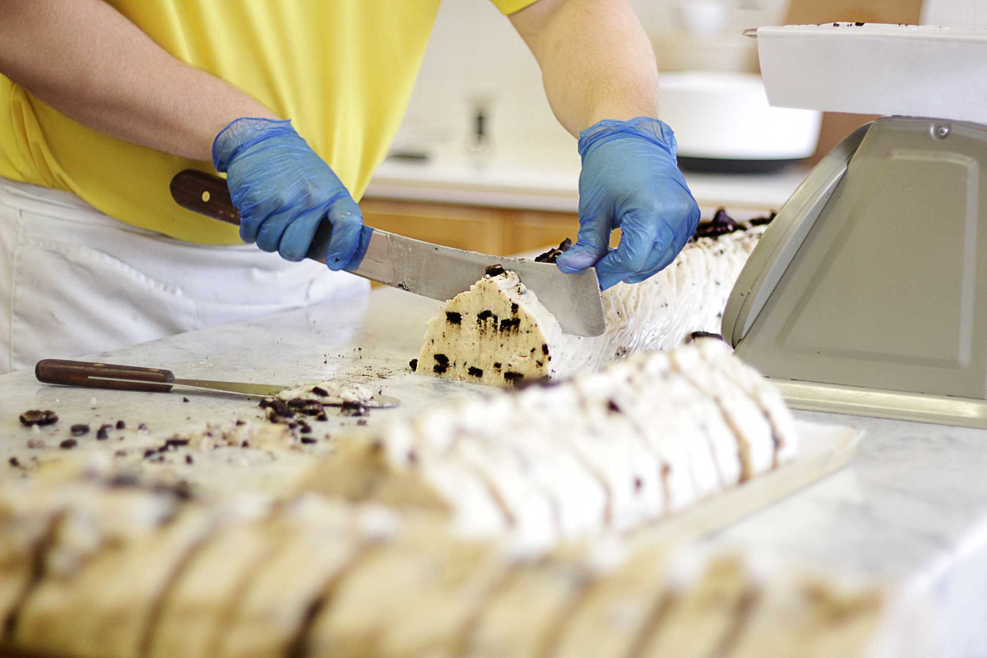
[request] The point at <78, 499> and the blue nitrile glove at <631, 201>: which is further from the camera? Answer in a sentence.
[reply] Of the point at <78, 499> and the blue nitrile glove at <631, 201>, the one sitting further away is the blue nitrile glove at <631, 201>.
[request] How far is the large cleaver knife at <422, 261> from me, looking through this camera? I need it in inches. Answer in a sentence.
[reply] The large cleaver knife at <422, 261> appears at a camera distance of 50.1 inches.
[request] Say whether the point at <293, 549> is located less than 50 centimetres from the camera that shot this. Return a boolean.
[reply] false
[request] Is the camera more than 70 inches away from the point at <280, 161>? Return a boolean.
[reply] false
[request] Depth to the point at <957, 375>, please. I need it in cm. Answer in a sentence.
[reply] In camera coordinates, the point at <957, 375> has a depth of 114.7 centimetres.
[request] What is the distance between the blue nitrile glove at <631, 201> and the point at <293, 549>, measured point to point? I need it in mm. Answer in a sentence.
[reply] From the blue nitrile glove at <631, 201> to the point at <293, 549> it is 568 millimetres.
